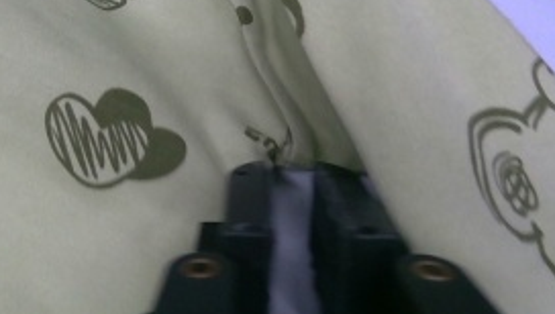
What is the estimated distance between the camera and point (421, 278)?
0.224 ft

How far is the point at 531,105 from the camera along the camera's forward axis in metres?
0.089

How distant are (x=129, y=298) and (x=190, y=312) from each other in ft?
0.099

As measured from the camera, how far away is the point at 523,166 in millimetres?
87

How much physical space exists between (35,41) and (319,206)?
0.249 feet

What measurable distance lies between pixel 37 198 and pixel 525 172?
0.105 meters

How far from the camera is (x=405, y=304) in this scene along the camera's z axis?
6.6 cm

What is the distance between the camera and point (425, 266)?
7.2 centimetres

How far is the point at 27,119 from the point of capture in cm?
8.9

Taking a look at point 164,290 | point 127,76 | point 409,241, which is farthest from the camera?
point 127,76

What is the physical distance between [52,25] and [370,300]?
3.79 inches

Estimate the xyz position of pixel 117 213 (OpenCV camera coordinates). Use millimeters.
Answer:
(-32, 11, 86)

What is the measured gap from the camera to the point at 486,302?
64mm

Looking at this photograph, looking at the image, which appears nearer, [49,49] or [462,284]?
[462,284]

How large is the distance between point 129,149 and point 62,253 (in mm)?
33

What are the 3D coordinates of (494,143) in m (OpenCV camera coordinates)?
(0.040, -0.002, 0.086)

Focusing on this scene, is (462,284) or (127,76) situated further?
(127,76)

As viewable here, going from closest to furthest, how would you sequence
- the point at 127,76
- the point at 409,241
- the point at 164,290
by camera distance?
the point at 164,290
the point at 409,241
the point at 127,76

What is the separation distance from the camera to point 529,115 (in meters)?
0.088

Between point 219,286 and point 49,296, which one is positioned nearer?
point 219,286

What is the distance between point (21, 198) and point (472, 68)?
0.104 metres

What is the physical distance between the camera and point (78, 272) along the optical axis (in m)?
0.098

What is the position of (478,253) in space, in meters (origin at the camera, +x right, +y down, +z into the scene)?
(0.036, 0.017, 0.082)
